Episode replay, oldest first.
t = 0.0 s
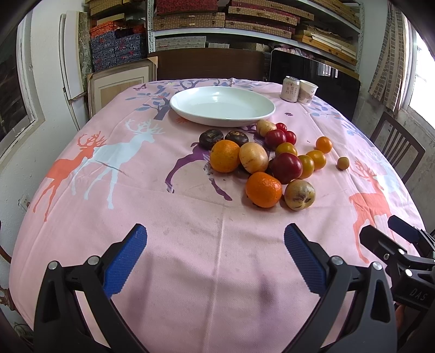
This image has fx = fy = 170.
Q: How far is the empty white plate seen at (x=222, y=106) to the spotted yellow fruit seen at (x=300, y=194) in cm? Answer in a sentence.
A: The estimated distance from the spotted yellow fruit seen at (x=300, y=194) to the empty white plate seen at (x=222, y=106) is 32.3 centimeters.
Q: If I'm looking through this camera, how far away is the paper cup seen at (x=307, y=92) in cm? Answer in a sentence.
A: The paper cup seen at (x=307, y=92) appears at a camera distance of 47.2 centimeters.
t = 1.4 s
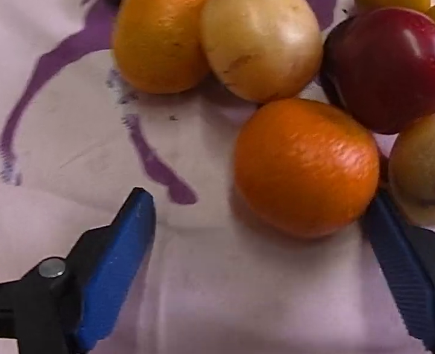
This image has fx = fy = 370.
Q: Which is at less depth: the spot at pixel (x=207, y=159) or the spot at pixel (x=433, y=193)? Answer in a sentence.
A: Of the spot at pixel (x=207, y=159) and the spot at pixel (x=433, y=193), the shallower in depth is the spot at pixel (x=433, y=193).
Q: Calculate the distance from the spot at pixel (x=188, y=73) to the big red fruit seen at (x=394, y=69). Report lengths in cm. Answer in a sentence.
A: A string stretched from the spot at pixel (x=188, y=73) to the big red fruit seen at (x=394, y=69) would measure 7.0 centimeters.
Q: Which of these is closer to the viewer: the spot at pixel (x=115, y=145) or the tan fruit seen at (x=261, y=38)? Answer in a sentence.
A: Depth-wise, of the spot at pixel (x=115, y=145) and the tan fruit seen at (x=261, y=38), the nearer is the tan fruit seen at (x=261, y=38).
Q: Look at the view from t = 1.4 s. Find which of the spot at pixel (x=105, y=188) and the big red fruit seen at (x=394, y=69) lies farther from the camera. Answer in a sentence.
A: Looking at the spot at pixel (x=105, y=188) and the big red fruit seen at (x=394, y=69), the one further back is the spot at pixel (x=105, y=188).
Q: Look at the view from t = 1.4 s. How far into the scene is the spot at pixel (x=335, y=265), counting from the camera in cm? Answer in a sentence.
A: The spot at pixel (x=335, y=265) appears at a camera distance of 12.0 centimeters.
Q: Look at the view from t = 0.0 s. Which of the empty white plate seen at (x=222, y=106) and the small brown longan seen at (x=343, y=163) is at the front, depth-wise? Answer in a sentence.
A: Depth-wise, of the empty white plate seen at (x=222, y=106) and the small brown longan seen at (x=343, y=163), the nearer is the small brown longan.
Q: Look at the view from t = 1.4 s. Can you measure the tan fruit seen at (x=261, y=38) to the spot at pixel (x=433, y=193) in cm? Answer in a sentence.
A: Between the tan fruit seen at (x=261, y=38) and the spot at pixel (x=433, y=193), the distance is 6.9 centimeters.
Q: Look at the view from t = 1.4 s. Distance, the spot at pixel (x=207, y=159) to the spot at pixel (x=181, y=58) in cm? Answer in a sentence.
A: The 3D distance between the spot at pixel (x=207, y=159) and the spot at pixel (x=181, y=58) comes to 3.9 centimeters.
